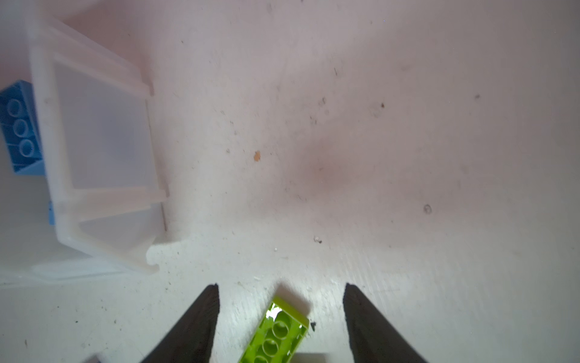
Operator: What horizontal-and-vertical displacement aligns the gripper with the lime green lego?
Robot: Right by 0.5cm; down by 7.7cm.
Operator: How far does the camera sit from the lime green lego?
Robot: 15.5cm.
